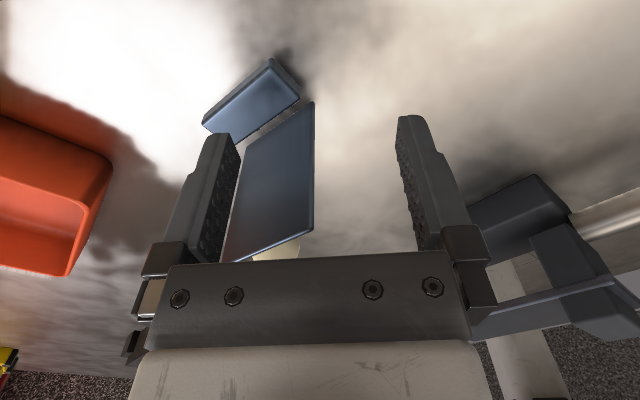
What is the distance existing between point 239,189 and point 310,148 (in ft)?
0.16

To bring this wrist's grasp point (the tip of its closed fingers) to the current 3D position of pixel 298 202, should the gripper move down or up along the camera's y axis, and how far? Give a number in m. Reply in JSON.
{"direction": "down", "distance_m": 0.027}

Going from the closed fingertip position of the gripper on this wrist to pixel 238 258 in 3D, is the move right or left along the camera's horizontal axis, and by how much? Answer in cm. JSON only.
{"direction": "left", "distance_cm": 3.2}

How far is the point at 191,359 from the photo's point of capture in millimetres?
60

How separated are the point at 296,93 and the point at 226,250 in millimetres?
81

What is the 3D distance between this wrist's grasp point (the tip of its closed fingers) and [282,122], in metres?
0.04

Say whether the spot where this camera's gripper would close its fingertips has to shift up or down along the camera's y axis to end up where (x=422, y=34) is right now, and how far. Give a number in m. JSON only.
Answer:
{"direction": "up", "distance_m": 0.047}

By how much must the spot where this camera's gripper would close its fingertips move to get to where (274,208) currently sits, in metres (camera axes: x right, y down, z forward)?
(-0.017, 0.030, 0.000)

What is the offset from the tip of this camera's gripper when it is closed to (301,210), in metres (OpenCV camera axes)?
(-0.005, 0.030, -0.012)

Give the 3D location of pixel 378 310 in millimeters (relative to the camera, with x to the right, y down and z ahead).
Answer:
(12, 23, 63)

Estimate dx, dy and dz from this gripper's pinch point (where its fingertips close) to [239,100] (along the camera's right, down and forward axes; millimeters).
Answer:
(-37, -23, 18)

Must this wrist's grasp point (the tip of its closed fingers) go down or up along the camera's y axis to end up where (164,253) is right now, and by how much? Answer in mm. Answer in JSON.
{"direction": "down", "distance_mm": 42}

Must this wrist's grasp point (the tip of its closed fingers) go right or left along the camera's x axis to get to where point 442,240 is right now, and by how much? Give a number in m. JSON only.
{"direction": "right", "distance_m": 0.037}

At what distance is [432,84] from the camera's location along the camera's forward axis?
150 millimetres

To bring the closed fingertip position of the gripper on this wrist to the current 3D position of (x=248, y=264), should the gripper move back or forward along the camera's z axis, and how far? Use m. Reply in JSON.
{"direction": "back", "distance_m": 0.055}

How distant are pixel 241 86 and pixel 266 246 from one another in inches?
3.09

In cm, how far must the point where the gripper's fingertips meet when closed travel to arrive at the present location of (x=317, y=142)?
5.3

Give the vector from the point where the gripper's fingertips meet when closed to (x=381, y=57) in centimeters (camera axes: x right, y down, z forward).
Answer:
(3.1, -4.1, 1.1)

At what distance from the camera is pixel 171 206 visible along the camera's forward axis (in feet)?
0.75

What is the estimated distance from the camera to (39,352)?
64.3 centimetres
